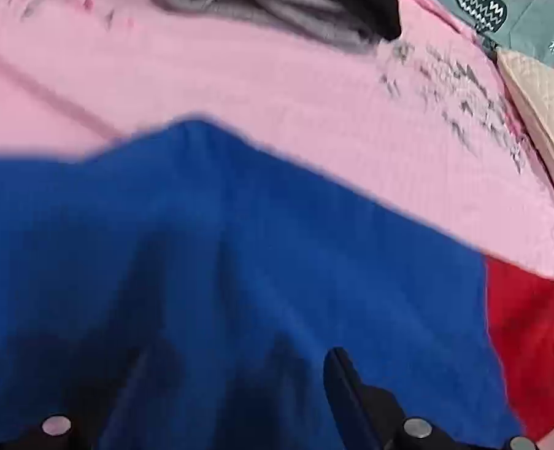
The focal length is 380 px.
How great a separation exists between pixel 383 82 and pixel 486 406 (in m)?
0.308

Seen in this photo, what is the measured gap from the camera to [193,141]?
18.9 centimetres

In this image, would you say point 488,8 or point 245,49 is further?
point 488,8

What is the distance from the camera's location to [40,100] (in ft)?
0.593

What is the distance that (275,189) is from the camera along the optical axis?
201 mm

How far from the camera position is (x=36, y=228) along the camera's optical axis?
0.134 meters

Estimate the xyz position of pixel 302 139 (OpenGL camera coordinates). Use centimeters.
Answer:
(1.8, 5.9, -25.7)

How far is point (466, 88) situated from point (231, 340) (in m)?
0.513

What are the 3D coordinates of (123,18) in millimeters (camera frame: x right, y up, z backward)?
(-112, 163, -242)

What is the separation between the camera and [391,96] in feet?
1.158

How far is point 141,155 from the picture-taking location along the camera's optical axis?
0.173m

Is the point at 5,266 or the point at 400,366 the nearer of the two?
the point at 5,266

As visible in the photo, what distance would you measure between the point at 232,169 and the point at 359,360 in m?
0.116

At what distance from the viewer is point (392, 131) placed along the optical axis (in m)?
0.319

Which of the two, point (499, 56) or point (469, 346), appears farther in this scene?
point (499, 56)

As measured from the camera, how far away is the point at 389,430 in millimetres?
74

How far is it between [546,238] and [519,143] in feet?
0.645

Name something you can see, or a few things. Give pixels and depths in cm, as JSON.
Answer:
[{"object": "pink bed sheet", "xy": [174, 70], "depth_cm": 23.6}]
